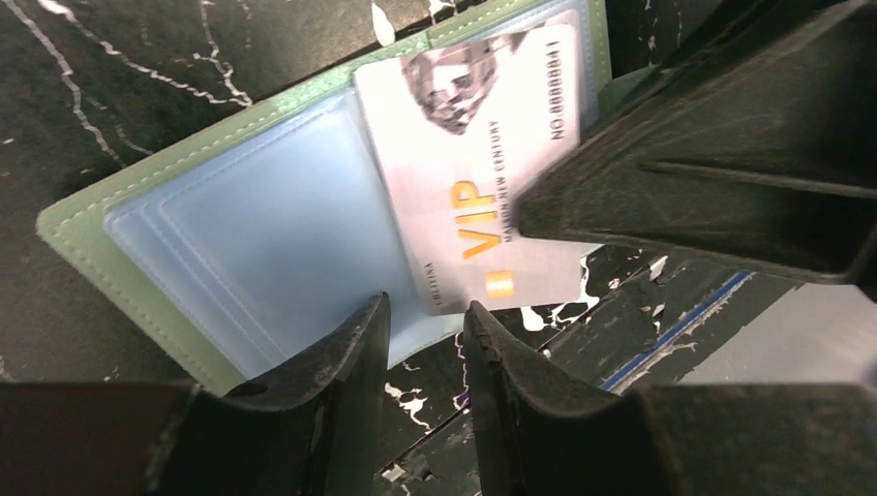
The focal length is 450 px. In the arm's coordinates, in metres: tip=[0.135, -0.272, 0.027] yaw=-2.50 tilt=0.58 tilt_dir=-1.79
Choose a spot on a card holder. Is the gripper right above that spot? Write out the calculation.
Card holder: pixel (217, 209)
Where the gripper would land: (418, 299)
Gap right in the image: about -0.054 m
Gap up in the image: about 0.043 m
Image right, in the arm's axes = (cos(yaw), sin(yaw)) = (cos(-2.50), sin(-2.50)) = (-0.801, -0.598)
Image up, in the arm's axes = (-sin(yaw), cos(yaw)) = (0.598, -0.801)
Move = gap right * image right + gap up * image up = -0.054 * (-0.801, -0.598) + 0.043 * (0.598, -0.801) = (0.069, -0.002) m
New position = tip + move = (0.135, -0.272) + (0.069, -0.002) = (0.204, -0.274) m
Length of the move = sqrt(0.069^2 + (-0.002)^2) = 0.069 m
Lined up (within 0.02 m)? 0.069 >= 0.02, so no
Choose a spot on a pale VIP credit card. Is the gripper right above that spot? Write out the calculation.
Pale VIP credit card: pixel (470, 105)
Where the gripper would land: (418, 299)
Gap right in the image: about 0.010 m
Gap up in the image: about 0.065 m
Image right, in the arm's axes = (cos(yaw), sin(yaw)) = (cos(-2.50), sin(-2.50)) = (-0.801, -0.598)
Image up, in the arm's axes = (-sin(yaw), cos(yaw)) = (0.598, -0.801)
Move = gap right * image right + gap up * image up = 0.010 * (-0.801, -0.598) + 0.065 * (0.598, -0.801) = (0.031, -0.058) m
New position = tip + move = (0.135, -0.272) + (0.031, -0.058) = (0.166, -0.330) m
Length of the move = sqrt(0.031^2 + (-0.058)^2) = 0.066 m
Lined up (within 0.02 m)? 0.066 >= 0.02, so no
